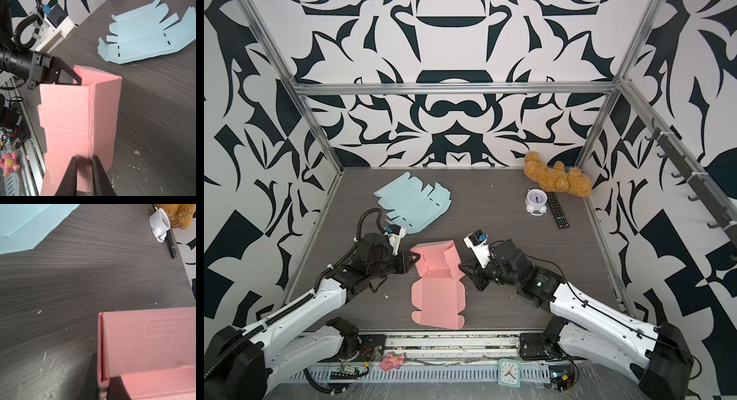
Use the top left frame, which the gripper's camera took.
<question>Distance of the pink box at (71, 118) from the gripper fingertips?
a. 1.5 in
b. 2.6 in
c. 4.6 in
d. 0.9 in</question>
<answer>a. 1.5 in</answer>
